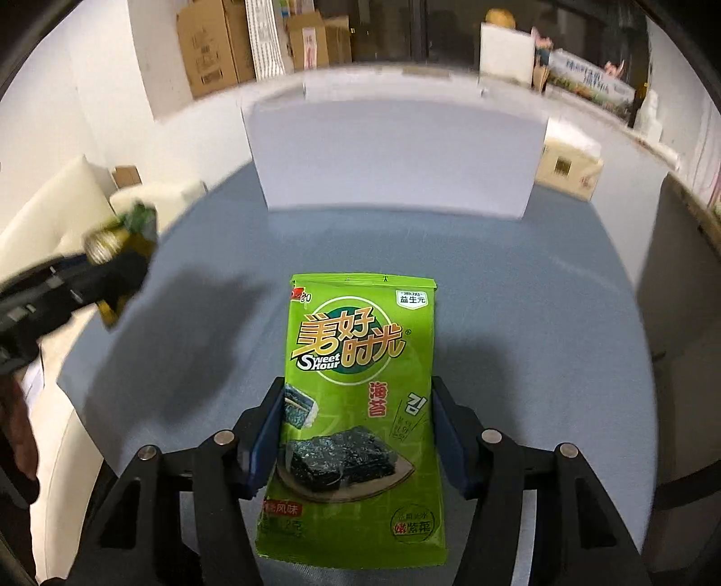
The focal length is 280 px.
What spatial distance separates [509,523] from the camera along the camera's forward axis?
0.136 ft

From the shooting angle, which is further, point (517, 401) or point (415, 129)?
point (415, 129)

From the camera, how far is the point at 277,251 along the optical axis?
238 millimetres

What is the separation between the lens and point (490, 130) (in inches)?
7.17

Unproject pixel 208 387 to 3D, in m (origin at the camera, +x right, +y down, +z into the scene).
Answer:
(-0.099, 0.051, 0.163)

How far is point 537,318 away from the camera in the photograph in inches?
6.98

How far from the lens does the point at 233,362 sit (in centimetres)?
17.4

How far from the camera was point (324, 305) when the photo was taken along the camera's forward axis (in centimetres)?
13.0

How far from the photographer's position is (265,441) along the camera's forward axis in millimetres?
82

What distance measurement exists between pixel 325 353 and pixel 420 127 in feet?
0.664

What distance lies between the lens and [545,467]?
61mm

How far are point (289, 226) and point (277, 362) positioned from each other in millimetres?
149

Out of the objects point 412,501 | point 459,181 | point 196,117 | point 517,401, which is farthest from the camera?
point 196,117

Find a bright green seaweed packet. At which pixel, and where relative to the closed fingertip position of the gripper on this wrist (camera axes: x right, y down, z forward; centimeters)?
[360, 397], offset (0.1, -0.2, -2.1)

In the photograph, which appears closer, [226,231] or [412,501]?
[412,501]

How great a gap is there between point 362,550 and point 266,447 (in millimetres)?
53

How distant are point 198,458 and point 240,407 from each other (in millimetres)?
96

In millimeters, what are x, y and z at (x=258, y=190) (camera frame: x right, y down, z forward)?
(-126, -157, 320)
